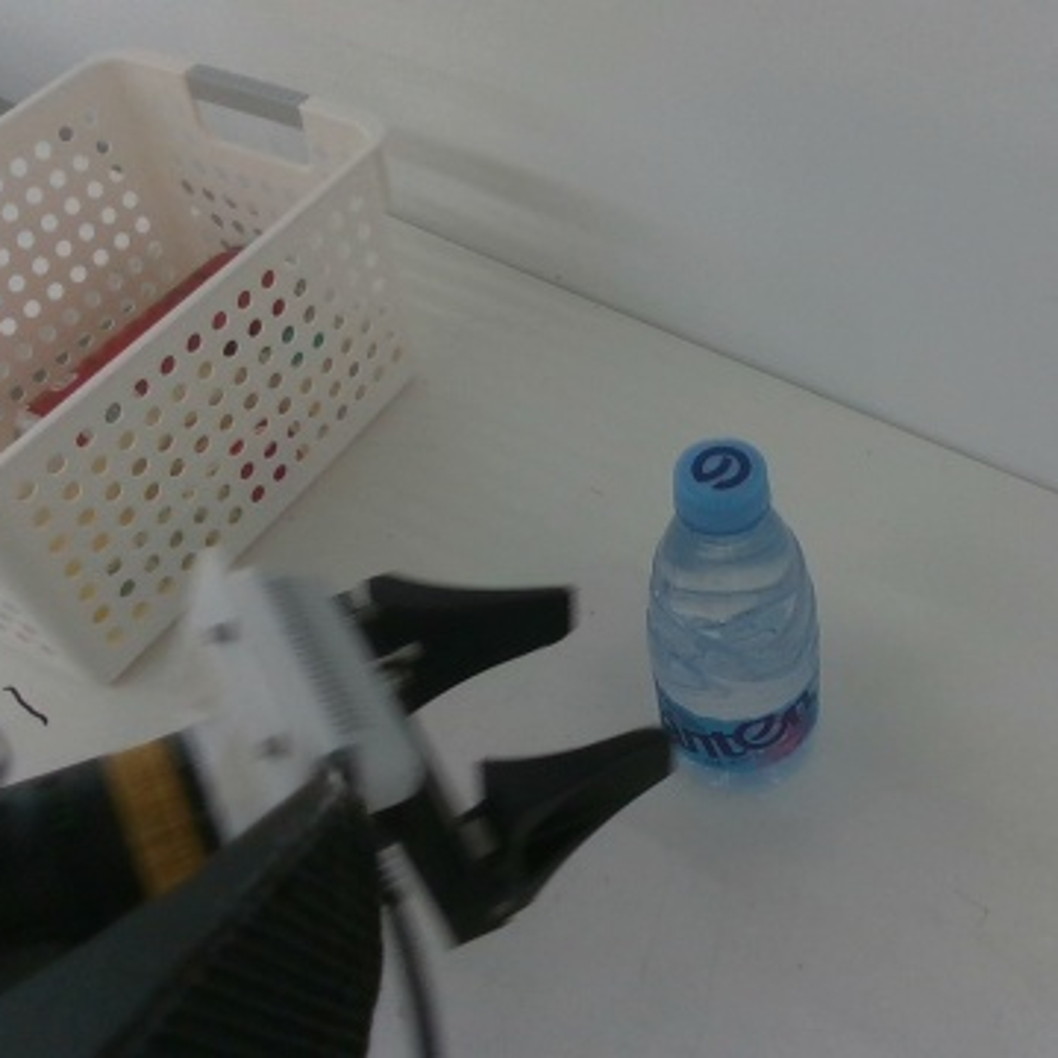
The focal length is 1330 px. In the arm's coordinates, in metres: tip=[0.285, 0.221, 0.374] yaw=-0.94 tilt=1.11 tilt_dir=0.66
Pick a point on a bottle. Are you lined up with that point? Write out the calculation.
Bottle: pixel (733, 636)
Where the gripper would land if lowered vertically: below the picture
Error right in the picture ≈ -0.010 m
Error up in the picture ≈ 0.234 m
Picture right, in the arm's axes = (cos(yaw), sin(yaw)) = (cos(-0.94), sin(-0.94)) = (0.590, -0.808)
Picture up, in the arm's axes = (-sin(yaw), cos(yaw)) = (0.808, 0.590)
Move = error right × picture right + error up × picture up = -0.010 × (0.590, -0.808) + 0.234 × (0.808, 0.590) = (0.183, 0.146) m
New position = tip + move = (0.285, 0.221) + (0.183, 0.146) = (0.468, 0.367) m
Length of the move = √(0.183² + 0.146²) = 0.234 m
Lined up (within 0.02 m)? 0.234 ≥ 0.02, so no
